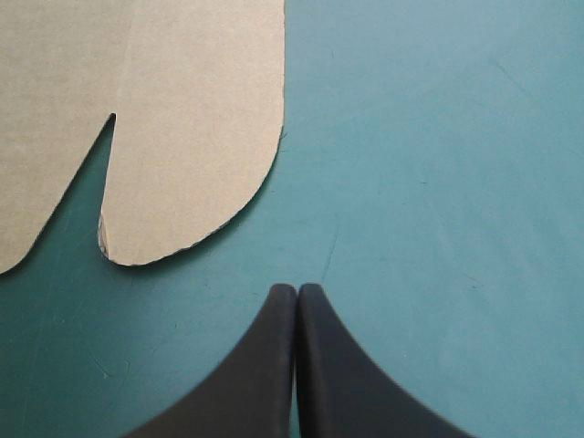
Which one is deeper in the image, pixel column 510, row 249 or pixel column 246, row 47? pixel column 246, row 47
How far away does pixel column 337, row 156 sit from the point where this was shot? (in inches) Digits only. 10.4
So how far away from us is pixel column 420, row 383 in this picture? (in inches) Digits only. 8.4
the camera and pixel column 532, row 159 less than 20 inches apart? Yes.
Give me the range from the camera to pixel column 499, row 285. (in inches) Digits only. 9.4
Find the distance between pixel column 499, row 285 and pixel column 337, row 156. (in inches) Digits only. 4.4
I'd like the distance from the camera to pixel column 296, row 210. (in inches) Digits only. 9.7
